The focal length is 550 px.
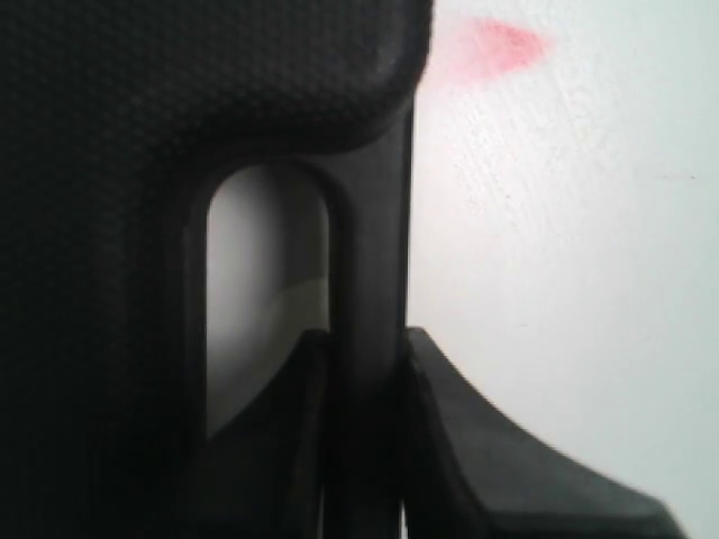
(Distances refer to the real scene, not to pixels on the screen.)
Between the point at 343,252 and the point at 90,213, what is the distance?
1.57 inches

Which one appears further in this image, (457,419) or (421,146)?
(421,146)

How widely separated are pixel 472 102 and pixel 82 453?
0.106m

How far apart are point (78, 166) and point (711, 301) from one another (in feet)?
0.498

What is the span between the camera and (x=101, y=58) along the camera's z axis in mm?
75

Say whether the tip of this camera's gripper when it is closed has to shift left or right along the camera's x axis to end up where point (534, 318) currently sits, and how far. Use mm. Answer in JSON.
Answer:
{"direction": "right", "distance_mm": 43}

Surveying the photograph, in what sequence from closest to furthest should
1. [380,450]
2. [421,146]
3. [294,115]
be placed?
[294,115]
[380,450]
[421,146]

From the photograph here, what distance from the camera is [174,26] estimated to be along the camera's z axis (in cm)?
7.5

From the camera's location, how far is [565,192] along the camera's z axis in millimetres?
137

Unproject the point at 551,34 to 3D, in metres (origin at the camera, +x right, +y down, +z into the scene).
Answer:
(0.046, -0.050, 0.132)

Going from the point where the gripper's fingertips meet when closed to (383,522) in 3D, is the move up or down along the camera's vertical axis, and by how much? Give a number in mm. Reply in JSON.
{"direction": "down", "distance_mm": 20}

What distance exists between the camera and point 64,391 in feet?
0.279

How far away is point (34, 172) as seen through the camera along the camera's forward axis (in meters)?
0.078

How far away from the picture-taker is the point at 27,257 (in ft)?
0.264

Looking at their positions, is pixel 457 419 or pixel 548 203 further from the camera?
pixel 548 203

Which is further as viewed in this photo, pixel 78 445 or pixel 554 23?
pixel 554 23

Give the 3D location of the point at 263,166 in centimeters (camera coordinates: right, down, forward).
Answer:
(-2.1, -1.8, 12.5)

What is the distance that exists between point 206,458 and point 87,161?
44 millimetres

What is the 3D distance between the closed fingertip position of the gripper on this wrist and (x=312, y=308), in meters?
0.024

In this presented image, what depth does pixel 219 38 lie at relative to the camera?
7.5 cm

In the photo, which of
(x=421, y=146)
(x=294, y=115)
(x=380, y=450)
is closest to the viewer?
(x=294, y=115)

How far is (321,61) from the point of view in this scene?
76mm

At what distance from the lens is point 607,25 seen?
134 millimetres

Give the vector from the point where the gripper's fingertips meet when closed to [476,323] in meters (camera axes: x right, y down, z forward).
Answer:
(0.028, -0.012, 0.018)

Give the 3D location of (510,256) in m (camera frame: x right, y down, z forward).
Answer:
(0.038, 0.003, 0.137)

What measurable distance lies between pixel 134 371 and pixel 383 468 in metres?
0.048
